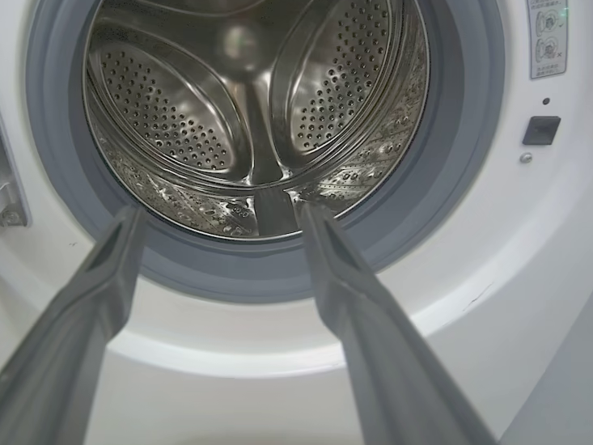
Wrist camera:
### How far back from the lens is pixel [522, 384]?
48.8 cm

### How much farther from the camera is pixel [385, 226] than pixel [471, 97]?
7.5 cm

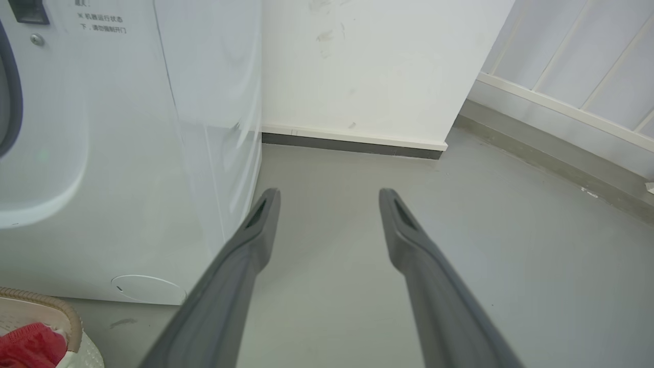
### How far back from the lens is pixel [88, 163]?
23.3 cm

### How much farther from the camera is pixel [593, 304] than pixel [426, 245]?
51.7 cm

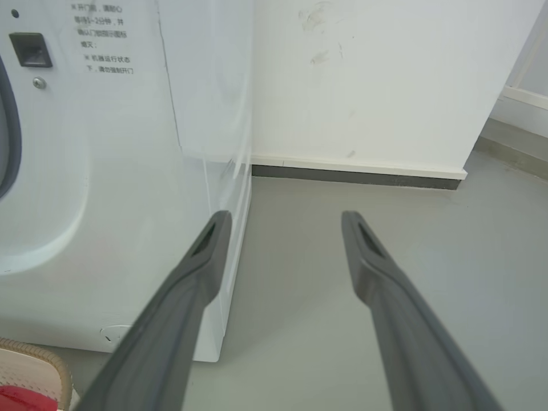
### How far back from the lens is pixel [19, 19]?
18.1 cm

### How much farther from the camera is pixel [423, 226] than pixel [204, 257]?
69.6 cm

